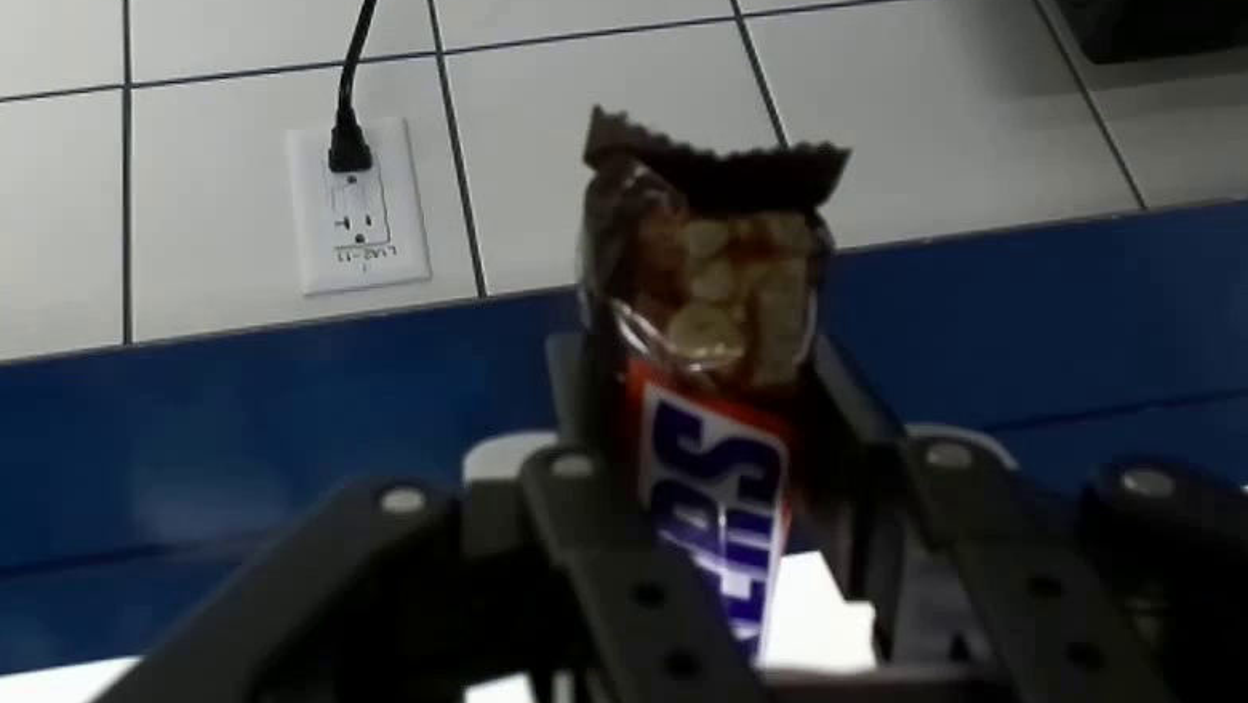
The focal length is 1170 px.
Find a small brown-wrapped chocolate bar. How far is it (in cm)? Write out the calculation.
Pixel: (703, 234)
Endpoints: (586, 368), (797, 401)
Apparent size = √((797 − 586)² + (401 − 368)²) = 214 px
Actual size ≈ 2.7 cm
Distance from the camera = focal length × actual size ÷ apparent size = 1170 × 2.7 ÷ 214 = 14.8 cm
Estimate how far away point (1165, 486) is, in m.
0.119
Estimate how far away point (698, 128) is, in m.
0.741
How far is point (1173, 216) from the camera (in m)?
0.301
